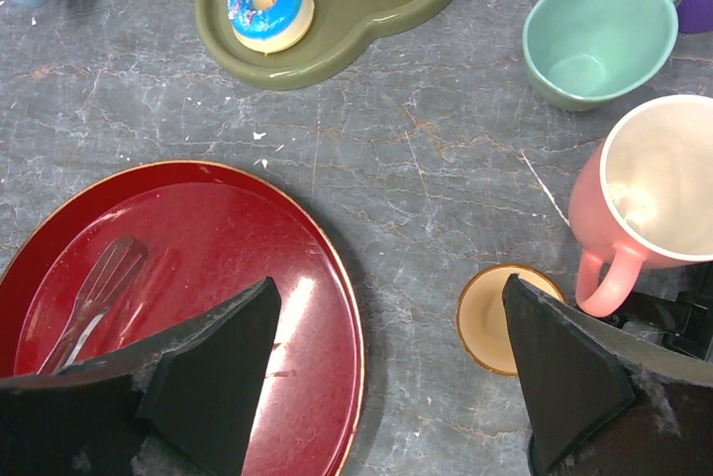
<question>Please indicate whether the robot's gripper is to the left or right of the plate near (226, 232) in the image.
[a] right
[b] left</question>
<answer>[a]</answer>
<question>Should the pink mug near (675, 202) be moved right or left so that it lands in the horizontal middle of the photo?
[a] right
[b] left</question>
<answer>[b]</answer>
